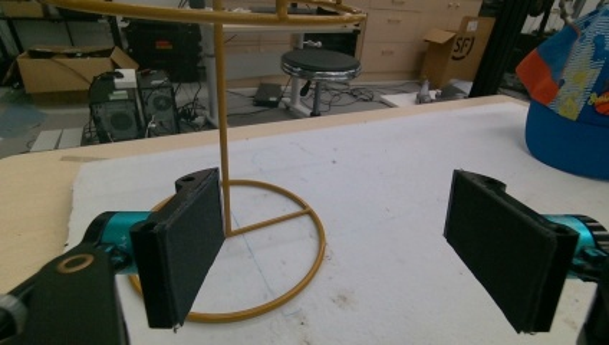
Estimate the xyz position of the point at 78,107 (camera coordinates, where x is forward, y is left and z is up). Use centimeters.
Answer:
(203.9, 148.8, 42.5)

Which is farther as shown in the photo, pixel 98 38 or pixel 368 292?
pixel 98 38

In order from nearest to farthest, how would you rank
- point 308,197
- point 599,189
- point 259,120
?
point 308,197, point 599,189, point 259,120

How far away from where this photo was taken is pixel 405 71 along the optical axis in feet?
10.14

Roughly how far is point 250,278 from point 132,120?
1327 mm

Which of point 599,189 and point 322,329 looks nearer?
point 322,329

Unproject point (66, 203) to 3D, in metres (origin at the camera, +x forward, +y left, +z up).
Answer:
(0.304, 0.233, -0.032)

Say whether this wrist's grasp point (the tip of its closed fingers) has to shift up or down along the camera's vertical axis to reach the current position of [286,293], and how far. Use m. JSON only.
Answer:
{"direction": "down", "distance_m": 0.078}

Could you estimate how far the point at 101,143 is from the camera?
131.1 centimetres

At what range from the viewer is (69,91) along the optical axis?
2.03m

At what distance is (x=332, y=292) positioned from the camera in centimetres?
22.3

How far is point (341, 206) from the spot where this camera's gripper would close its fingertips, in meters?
0.20

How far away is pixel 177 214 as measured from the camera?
7.1 cm

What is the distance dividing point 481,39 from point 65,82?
3.21 metres

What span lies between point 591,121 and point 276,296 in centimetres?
43.6

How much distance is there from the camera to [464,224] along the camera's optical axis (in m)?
0.09

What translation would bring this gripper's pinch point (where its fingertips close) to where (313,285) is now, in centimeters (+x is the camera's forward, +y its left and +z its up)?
(11.5, 0.3, -7.7)

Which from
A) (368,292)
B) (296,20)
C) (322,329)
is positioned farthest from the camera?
(368,292)

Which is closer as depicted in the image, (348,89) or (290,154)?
(290,154)

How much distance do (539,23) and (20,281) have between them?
4333 millimetres

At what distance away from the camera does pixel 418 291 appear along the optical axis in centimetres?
23.0

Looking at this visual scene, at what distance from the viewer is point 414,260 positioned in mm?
255

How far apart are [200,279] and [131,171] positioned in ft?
0.97

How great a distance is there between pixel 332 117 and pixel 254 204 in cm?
30.7

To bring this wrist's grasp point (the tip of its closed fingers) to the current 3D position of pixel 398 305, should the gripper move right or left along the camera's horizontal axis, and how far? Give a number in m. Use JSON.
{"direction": "right", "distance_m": 0.056}

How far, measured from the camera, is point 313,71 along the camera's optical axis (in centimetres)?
111.6

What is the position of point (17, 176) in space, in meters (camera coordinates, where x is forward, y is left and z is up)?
(0.336, 0.311, -0.005)
